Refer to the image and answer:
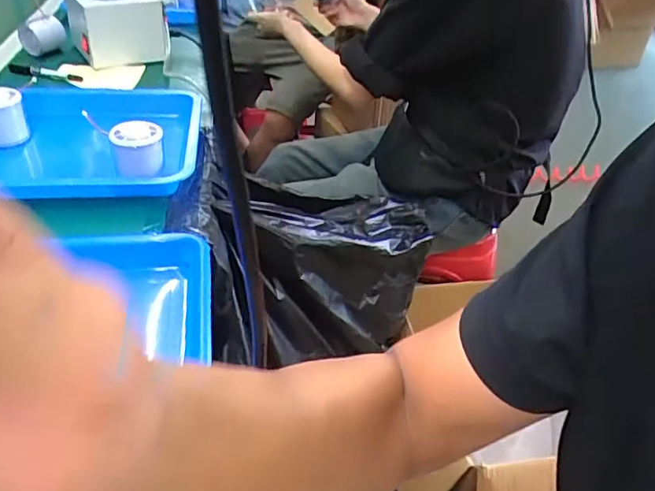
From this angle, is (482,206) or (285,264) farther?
(482,206)

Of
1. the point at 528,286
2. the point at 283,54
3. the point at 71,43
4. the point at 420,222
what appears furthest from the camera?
the point at 283,54

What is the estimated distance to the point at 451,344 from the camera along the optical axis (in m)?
0.290

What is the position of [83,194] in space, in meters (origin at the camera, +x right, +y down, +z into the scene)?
(-0.267, -0.056, 0.577)

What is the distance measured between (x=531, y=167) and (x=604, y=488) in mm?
743

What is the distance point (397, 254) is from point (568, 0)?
47.8 centimetres

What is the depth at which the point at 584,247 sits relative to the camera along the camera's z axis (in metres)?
0.258

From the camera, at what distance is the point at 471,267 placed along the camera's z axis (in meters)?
1.062

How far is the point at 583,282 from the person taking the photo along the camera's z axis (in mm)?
249

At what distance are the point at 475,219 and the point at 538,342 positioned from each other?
701 mm

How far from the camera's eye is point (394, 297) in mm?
804

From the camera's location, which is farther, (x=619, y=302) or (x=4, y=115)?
(x=4, y=115)

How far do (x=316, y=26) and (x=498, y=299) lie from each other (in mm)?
1064

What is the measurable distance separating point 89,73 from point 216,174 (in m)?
0.438

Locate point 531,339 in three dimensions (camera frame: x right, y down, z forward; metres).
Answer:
(0.097, 0.044, 0.260)

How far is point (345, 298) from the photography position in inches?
30.17

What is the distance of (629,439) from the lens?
0.247 meters

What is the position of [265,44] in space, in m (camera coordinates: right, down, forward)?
(-0.196, -0.635, 1.692)

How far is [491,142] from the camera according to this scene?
2.926 feet

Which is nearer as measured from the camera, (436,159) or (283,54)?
(436,159)

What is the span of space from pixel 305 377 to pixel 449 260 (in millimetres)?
834

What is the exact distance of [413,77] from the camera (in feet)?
2.926

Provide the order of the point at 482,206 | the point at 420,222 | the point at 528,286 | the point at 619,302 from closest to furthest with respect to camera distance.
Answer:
the point at 619,302, the point at 528,286, the point at 420,222, the point at 482,206
